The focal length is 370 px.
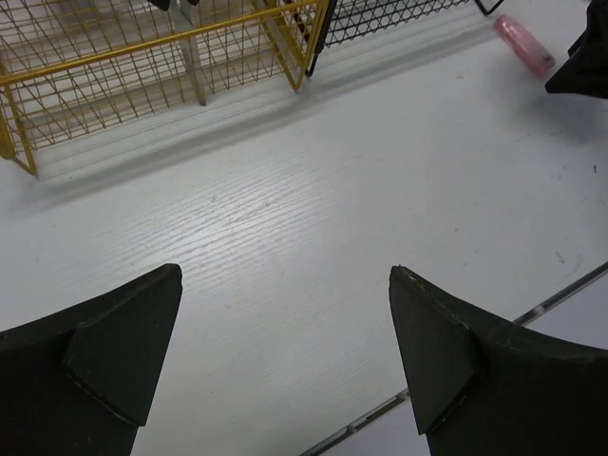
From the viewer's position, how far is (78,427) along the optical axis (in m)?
0.082

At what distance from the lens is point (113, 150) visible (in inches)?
13.20

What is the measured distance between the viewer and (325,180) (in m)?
0.359

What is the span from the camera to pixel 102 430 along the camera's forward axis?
0.092 m

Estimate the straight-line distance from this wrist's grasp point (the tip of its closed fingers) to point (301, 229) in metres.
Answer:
0.196

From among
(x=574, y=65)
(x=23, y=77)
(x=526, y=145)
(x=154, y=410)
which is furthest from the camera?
(x=526, y=145)

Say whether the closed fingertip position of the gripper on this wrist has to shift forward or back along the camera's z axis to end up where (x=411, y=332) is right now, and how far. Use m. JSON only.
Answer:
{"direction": "back", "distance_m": 0.030}

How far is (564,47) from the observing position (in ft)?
1.466

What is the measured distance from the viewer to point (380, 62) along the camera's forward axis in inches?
15.79

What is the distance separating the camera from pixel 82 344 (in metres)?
0.083

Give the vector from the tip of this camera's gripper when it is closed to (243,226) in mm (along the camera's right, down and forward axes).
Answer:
(-42, -21, 187)

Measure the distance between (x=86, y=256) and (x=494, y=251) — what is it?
37.8 cm

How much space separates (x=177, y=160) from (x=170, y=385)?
0.194m

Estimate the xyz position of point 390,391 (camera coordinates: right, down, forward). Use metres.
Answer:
(0.082, 0.139, 0.322)

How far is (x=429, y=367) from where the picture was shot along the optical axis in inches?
4.05

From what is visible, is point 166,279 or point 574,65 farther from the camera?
point 574,65

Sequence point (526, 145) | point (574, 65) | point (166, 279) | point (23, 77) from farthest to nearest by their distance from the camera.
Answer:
point (526, 145), point (574, 65), point (23, 77), point (166, 279)

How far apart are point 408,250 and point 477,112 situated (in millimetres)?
181

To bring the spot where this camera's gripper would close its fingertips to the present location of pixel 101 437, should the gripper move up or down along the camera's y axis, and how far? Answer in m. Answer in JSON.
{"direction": "down", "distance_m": 0.034}

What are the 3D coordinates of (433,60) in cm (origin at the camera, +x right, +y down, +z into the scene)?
(15.3, -19.1, 41.2)

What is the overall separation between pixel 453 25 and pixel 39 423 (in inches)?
20.00

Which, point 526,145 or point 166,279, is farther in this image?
point 526,145

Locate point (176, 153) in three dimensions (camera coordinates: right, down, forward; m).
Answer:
(-0.111, -0.072, 0.343)

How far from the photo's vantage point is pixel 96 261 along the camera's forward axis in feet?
1.021

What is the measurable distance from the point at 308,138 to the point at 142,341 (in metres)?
0.288

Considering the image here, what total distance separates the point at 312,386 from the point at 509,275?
0.727ft

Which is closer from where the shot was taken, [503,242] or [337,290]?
[337,290]
